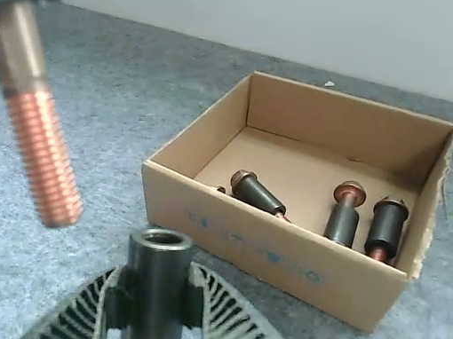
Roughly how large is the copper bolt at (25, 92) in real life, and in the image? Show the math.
Actual size ≈ 4.3 cm
Endpoints: (3, 3), (59, 226)
Size in pixels = √((59 - 3)² + (226 - 3)²) = 230 px
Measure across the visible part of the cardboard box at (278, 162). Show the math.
Actual size ≈ 16.1 cm
Endpoints: (194, 121), (431, 239)
Size in pixels = √((431 - 194)² + (239 - 121)²) = 265 px
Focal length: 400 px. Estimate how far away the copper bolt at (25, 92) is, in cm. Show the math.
Depth = focal length × actual size / size in pixels = 400 × 4.3 / 230 = 7.5 cm
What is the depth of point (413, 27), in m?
0.375
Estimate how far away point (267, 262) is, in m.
0.227
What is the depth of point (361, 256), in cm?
18.8
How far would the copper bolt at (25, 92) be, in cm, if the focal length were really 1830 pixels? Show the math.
Depth = focal length × actual size / size in pixels = 1830 × 4.3 / 230 = 34.2 cm
